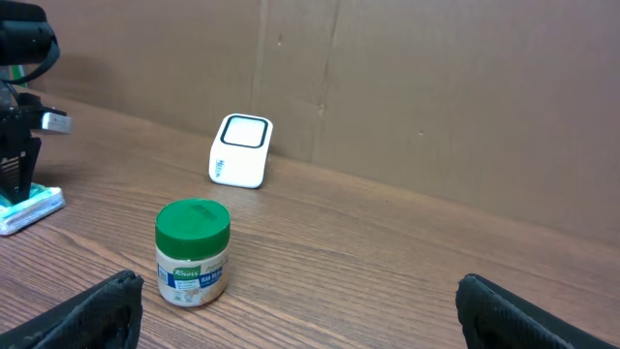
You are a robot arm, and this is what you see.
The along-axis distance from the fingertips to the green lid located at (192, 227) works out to 15 cm.
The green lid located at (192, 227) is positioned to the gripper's left.
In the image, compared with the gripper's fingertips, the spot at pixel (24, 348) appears lower.
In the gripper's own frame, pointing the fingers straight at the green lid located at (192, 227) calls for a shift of 10 cm left and 8 cm down.
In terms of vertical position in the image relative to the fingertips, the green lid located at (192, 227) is further up.
